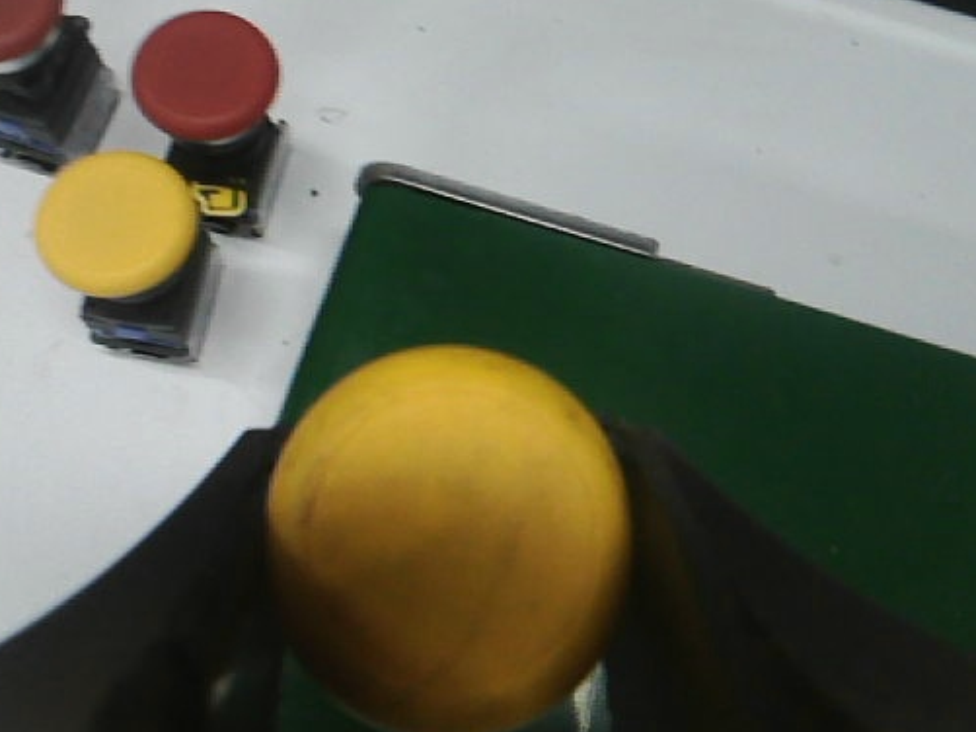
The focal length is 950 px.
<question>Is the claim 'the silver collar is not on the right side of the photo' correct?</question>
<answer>Yes.</answer>
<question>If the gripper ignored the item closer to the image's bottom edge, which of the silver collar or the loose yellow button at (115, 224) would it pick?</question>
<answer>The silver collar.</answer>
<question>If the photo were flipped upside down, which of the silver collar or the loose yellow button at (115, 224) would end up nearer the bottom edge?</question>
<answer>The silver collar.</answer>
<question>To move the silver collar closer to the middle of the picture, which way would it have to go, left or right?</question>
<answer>Right.</answer>
